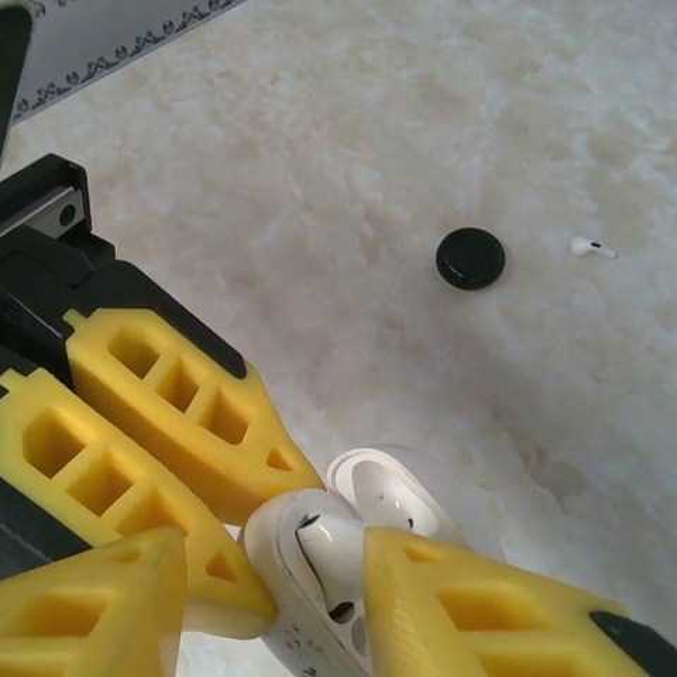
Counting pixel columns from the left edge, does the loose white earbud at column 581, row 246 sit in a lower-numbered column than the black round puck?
no
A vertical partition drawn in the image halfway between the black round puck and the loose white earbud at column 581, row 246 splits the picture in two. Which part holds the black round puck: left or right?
left
